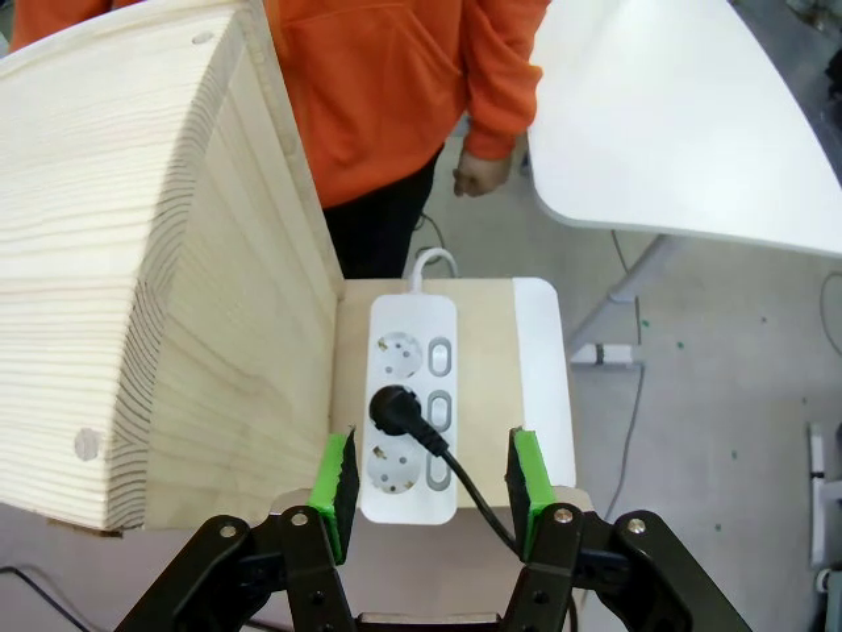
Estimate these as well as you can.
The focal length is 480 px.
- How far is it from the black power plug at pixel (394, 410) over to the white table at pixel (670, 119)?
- I get 61.7 centimetres.
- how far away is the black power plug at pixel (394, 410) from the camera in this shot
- Roughly 30.7 centimetres from the viewpoint.
